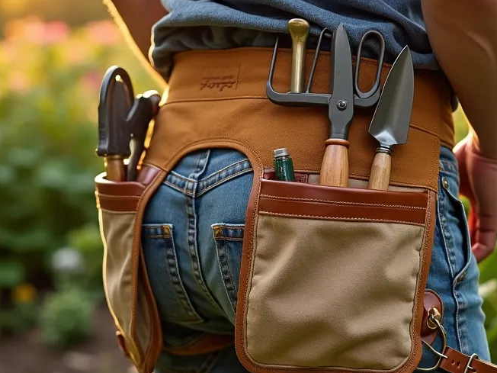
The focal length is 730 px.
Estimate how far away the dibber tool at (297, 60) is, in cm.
103.8
